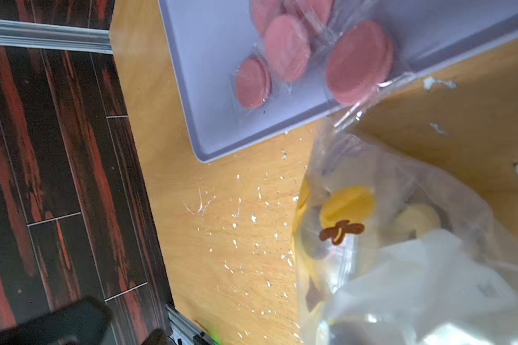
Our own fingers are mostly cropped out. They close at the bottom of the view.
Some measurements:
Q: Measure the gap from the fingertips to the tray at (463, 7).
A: 0.178 m
